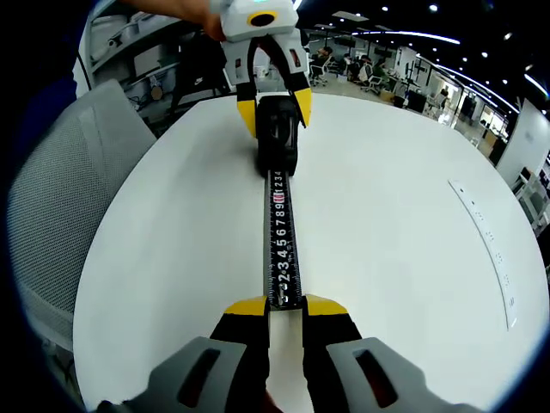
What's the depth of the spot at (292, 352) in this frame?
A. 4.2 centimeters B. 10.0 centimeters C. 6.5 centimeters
B
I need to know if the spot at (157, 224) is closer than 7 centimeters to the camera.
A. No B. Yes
A
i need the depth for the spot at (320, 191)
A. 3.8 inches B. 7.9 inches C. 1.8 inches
B
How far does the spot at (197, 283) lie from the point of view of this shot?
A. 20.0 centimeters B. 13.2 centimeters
B
